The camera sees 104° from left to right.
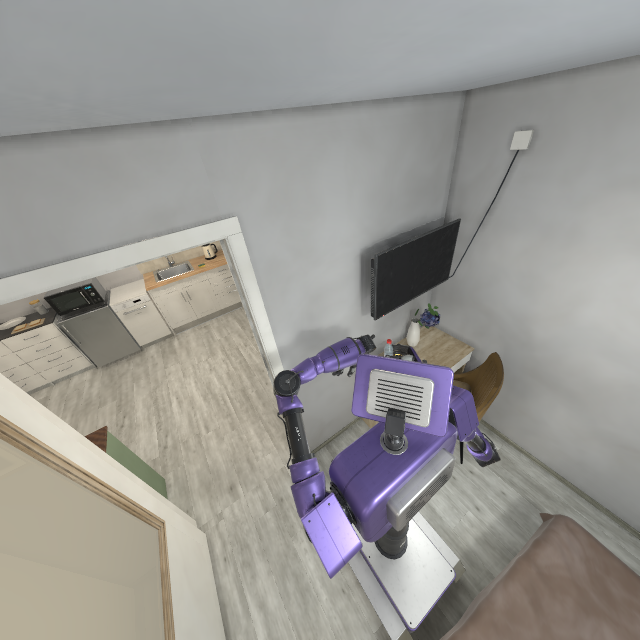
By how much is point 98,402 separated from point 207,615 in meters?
2.769

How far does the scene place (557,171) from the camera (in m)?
1.240

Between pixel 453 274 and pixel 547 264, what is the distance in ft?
1.712

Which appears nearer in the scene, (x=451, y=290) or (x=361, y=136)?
(x=361, y=136)

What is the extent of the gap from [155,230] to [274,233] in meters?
0.465

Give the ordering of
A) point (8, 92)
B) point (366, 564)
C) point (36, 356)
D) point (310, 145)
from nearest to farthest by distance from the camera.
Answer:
point (8, 92) → point (310, 145) → point (366, 564) → point (36, 356)

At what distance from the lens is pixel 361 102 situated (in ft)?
3.635

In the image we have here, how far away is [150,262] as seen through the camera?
385.2cm

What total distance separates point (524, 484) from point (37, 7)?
288.2 cm

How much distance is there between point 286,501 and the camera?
201.8 cm

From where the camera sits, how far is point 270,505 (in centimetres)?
200.9

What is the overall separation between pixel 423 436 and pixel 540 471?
186.6 cm

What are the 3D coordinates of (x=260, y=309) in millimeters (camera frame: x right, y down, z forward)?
(-306, -54, 1287)

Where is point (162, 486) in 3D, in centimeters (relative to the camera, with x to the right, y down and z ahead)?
(-135.5, 143.2, 215.4)

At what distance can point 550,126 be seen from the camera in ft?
3.925

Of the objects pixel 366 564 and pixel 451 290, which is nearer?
pixel 366 564

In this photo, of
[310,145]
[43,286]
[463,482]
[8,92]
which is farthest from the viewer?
[463,482]

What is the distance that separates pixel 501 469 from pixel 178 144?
288.7 centimetres

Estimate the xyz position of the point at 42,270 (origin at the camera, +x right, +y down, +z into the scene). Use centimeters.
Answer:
(-86.6, -15.4, 78.2)

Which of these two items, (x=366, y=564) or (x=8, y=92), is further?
(x=366, y=564)

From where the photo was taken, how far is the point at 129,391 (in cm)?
318.1

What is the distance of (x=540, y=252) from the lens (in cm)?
143.2

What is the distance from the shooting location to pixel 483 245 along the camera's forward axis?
1.673 metres
